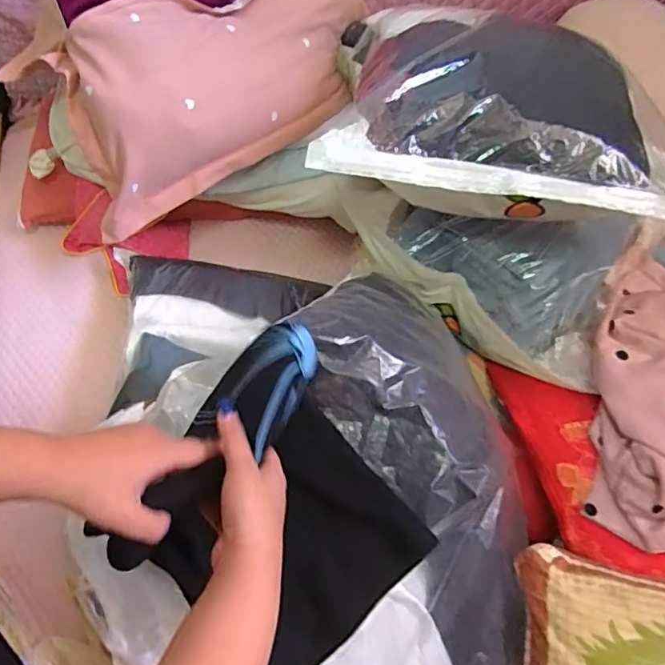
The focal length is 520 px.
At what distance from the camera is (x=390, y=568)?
0.56 meters

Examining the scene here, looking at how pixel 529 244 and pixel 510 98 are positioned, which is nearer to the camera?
pixel 510 98

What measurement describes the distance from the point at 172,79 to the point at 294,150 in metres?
0.24

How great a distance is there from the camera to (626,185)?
2.091 feet

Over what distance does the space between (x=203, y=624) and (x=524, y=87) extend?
24.89 inches

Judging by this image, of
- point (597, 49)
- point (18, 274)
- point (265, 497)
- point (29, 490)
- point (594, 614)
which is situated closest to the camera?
point (29, 490)

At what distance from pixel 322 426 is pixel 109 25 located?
23.43 inches

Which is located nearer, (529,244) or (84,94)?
(84,94)

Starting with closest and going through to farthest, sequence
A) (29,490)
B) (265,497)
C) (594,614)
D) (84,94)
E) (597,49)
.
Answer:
(29,490)
(265,497)
(594,614)
(84,94)
(597,49)

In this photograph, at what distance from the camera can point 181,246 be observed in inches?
36.42

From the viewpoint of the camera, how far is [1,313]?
2.678 feet

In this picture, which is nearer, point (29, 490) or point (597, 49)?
point (29, 490)

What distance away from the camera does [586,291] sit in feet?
2.51

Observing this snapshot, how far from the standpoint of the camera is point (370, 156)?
60.1cm

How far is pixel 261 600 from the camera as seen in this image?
0.35 metres

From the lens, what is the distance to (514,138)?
2.050 feet

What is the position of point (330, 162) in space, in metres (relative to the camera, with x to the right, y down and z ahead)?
(-0.006, -0.201, 0.597)

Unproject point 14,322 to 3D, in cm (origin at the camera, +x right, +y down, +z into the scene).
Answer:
(-54.2, -1.5, 81.5)

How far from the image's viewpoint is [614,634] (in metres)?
0.57

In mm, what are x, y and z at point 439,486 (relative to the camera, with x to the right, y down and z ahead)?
(99, 149, 592)

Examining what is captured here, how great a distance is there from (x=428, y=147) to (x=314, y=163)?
0.13m

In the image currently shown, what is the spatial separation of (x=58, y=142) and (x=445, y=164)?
62.4 cm

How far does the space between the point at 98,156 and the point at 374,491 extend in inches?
21.85
